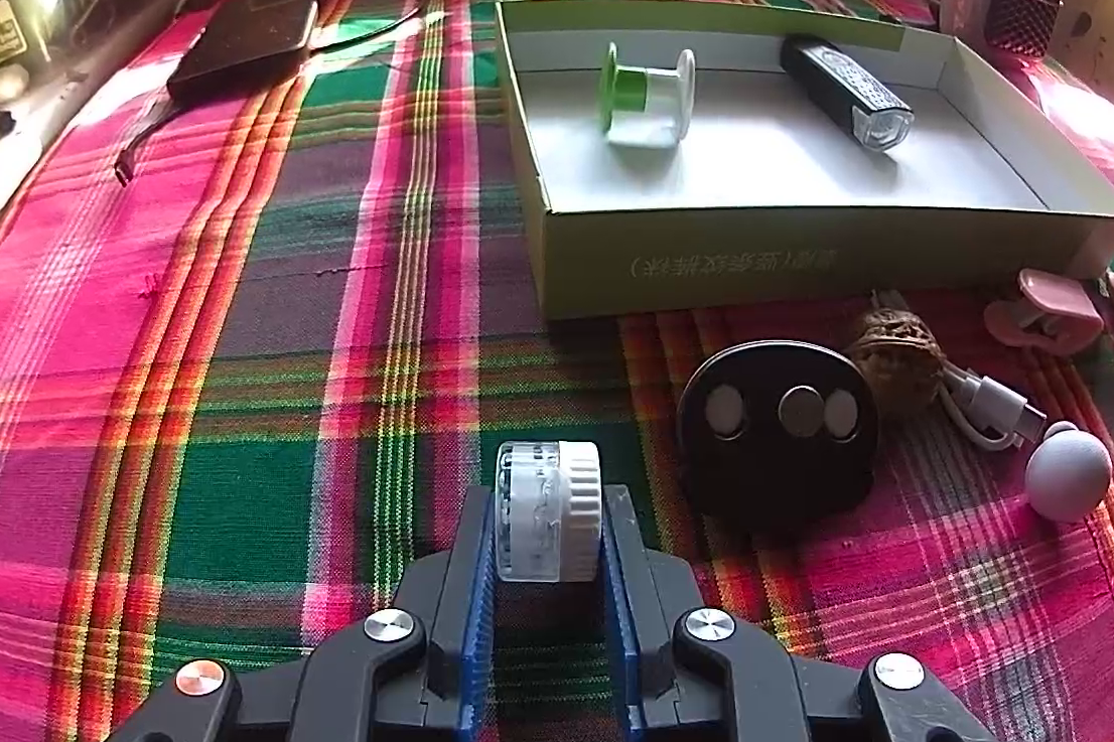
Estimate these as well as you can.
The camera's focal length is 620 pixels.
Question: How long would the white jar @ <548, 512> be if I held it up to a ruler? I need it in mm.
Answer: It's about 26 mm long.

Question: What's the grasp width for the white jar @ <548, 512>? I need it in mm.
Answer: About 18 mm.

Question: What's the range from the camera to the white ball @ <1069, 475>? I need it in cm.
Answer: That's 11.1 cm.

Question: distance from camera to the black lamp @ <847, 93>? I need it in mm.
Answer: I'd say 215 mm.

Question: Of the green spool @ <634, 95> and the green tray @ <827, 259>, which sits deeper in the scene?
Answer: That would be the green spool.

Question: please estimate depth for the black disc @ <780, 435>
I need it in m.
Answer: Looks like 0.122 m.

